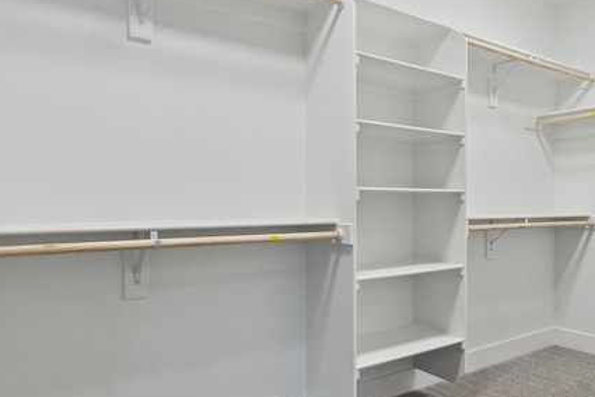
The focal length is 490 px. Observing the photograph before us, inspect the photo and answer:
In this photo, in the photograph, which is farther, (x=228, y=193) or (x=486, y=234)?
(x=486, y=234)

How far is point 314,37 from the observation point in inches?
93.5

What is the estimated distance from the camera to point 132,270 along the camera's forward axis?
2015 millimetres

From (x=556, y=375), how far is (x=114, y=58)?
3.08 metres

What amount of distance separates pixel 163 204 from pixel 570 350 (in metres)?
3.12

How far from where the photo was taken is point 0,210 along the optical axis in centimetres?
180

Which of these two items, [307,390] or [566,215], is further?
[566,215]

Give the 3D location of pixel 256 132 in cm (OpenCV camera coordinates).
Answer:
(-19, -32, 231)

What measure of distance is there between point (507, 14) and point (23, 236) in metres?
3.29

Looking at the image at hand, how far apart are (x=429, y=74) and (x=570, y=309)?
229cm

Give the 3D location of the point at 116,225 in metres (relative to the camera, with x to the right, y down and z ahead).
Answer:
(-0.62, 0.09, 1.73)

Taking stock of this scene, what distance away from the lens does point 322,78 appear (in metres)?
2.33

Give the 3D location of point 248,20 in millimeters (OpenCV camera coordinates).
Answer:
(-229, -842, 2262)

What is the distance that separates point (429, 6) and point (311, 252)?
1727 mm

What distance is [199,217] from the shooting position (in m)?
2.17

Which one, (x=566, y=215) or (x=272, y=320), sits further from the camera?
(x=566, y=215)

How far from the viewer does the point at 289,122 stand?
2.39 meters

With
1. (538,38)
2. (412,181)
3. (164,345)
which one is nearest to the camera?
(164,345)

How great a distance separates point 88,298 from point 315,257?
1.00 metres

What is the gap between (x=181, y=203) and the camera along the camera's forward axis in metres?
2.13

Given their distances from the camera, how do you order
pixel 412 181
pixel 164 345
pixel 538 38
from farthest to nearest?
pixel 538 38, pixel 412 181, pixel 164 345

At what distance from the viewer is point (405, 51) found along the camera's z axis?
2.80 metres

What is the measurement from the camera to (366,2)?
88.7 inches
